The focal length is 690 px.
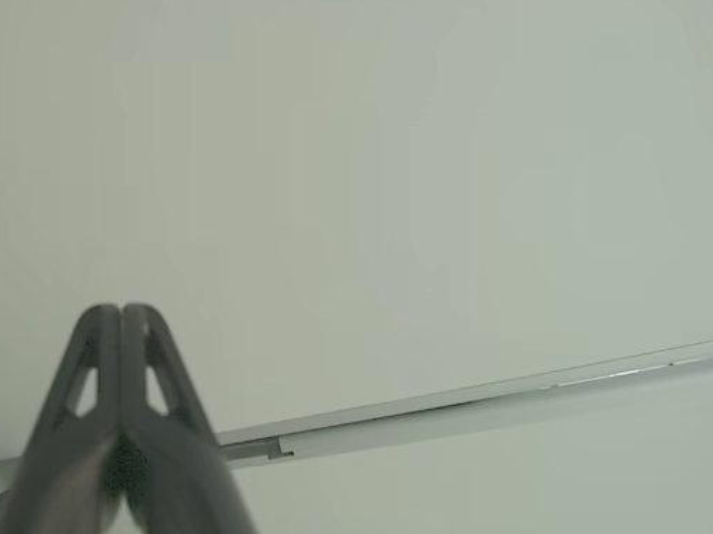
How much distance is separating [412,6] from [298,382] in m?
0.459

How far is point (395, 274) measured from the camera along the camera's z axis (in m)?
0.825

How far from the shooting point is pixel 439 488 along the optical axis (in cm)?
102.2

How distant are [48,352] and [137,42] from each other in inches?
15.57

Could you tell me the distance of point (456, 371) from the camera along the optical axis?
924 mm

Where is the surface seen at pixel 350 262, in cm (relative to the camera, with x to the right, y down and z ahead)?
(-0.8, -0.6, 80.2)

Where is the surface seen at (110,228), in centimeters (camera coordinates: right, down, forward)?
(-26.0, -4.3, 71.5)

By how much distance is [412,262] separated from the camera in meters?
0.819

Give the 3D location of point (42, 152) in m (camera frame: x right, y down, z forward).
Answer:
(-0.311, -0.120, 0.651)

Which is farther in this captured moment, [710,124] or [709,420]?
[709,420]

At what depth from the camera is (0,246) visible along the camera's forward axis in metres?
0.695

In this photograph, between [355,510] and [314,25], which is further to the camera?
[355,510]

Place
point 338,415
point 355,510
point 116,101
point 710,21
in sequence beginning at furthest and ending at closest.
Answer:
point 355,510 → point 338,415 → point 710,21 → point 116,101

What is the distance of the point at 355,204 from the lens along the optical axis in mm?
765

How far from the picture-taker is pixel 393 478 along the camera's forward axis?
100.1 centimetres

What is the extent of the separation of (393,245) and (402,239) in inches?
0.47

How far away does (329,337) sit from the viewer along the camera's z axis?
85.6 centimetres

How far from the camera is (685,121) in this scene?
78.7 cm

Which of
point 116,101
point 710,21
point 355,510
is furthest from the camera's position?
point 355,510

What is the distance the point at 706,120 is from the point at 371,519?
0.645 metres

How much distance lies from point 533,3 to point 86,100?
41.8cm

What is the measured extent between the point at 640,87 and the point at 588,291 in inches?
9.39

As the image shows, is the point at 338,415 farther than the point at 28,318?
Yes
